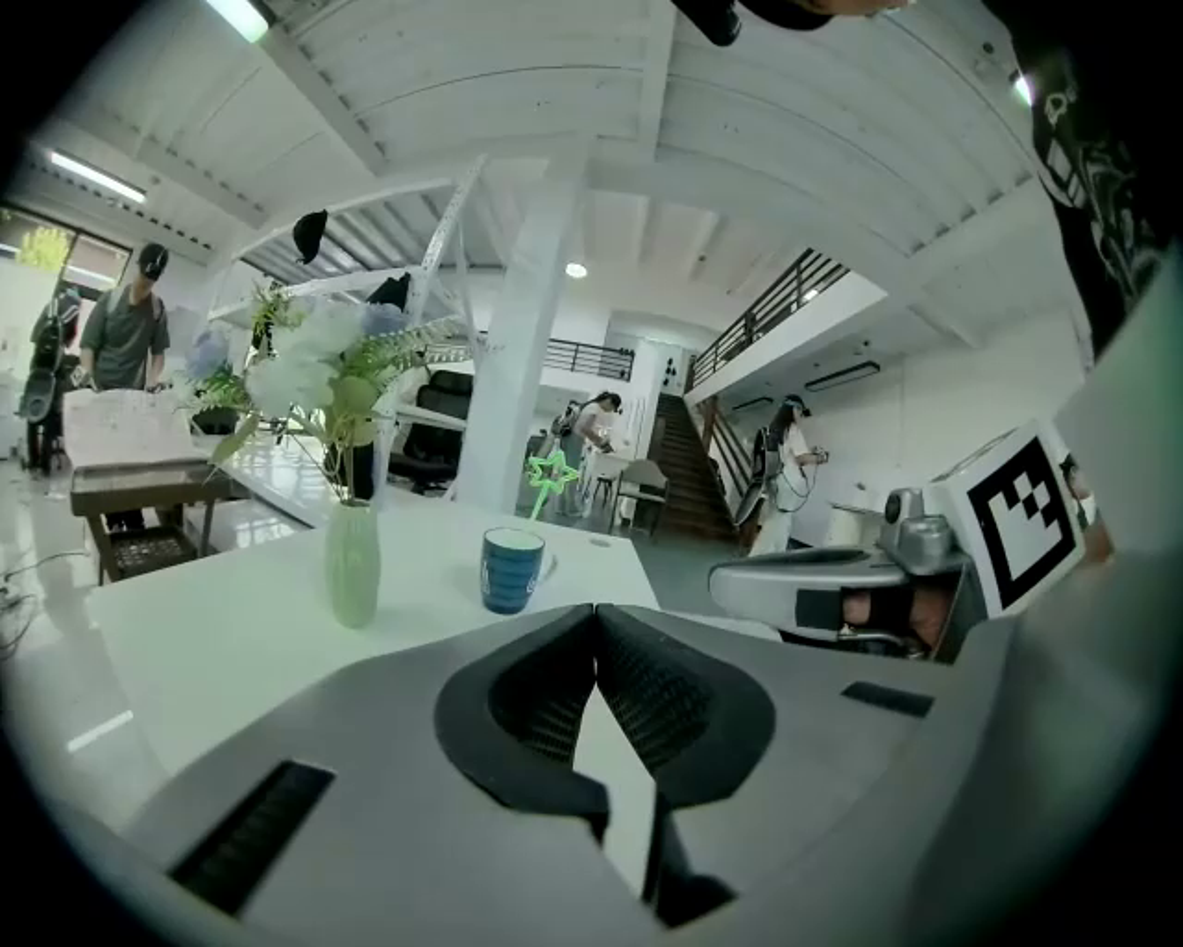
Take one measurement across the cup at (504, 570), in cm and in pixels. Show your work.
True size ≈ 7.6 cm
Edges: (482, 568), (539, 574)
Size in the image = sqrt((539 - 482)^2 + (574 - 568)^2) = 57 px
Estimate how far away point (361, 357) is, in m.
0.17
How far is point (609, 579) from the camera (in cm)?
56.1
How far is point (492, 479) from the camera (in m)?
1.29
